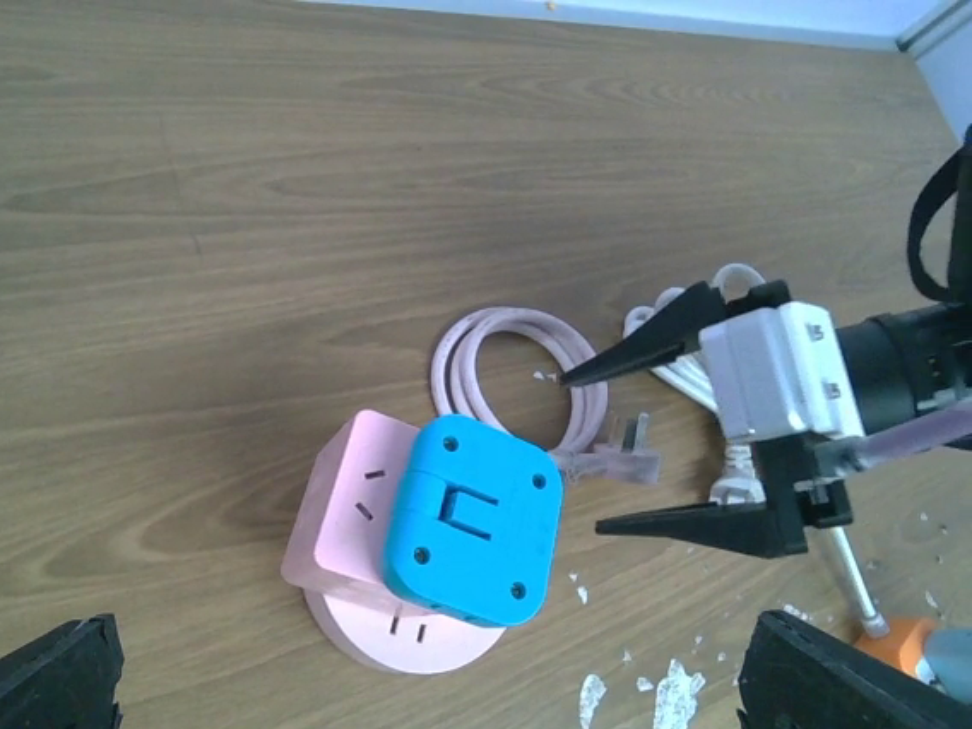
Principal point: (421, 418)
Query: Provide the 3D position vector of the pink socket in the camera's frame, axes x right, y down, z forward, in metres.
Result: -0.025, 0.033, 0.228
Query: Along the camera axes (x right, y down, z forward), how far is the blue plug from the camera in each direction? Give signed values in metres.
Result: 0.018, 0.040, 0.221
